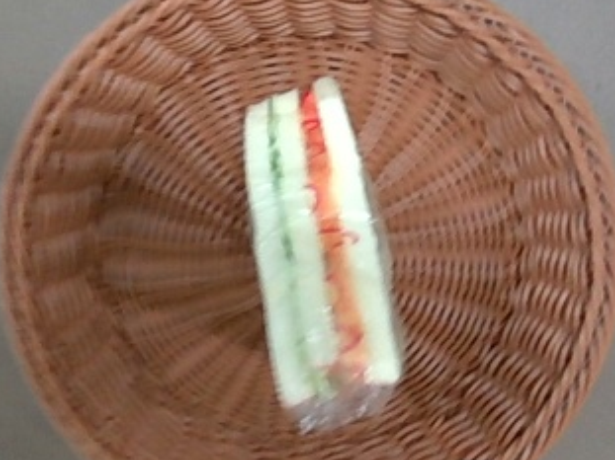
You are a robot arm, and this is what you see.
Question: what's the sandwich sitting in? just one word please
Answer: basket

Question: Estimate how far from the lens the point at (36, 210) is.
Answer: 36.1 centimeters from the camera.

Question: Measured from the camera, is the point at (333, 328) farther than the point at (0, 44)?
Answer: Nope.

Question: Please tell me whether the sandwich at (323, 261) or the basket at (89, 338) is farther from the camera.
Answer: It's the basket.

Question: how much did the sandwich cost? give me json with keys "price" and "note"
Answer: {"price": null, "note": "can't tell the price from the photo"}

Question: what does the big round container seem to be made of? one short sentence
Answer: it looks like it's made of woven wicker.

